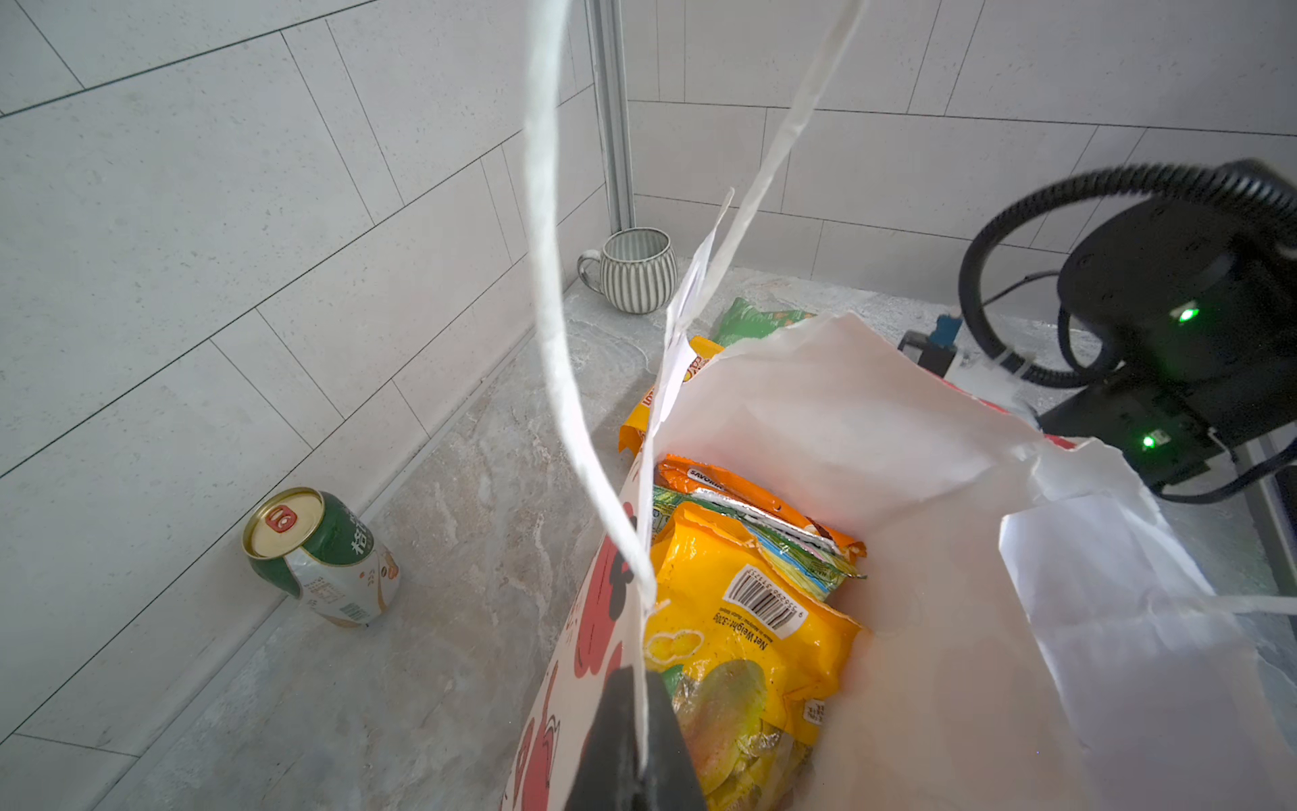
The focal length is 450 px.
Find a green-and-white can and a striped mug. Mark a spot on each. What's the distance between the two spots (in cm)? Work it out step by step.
Green-and-white can: pixel (313, 550), depth: about 31.2 cm
Striped mug: pixel (637, 280), depth: about 59.1 cm
Gap across the image: about 34.7 cm
Depth gap = 59.1 - 31.2 = 27.9 cm
Straight-line distance = sqrt(gap across the image^2 + depth gap^2) = sqrt(34.7^2 + 27.9^2) = 44.5 cm
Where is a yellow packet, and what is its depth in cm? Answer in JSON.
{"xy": [745, 646], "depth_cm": 25.3}
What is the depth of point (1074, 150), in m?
0.489
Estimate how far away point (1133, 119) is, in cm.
45.7
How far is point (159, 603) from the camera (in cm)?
34.4
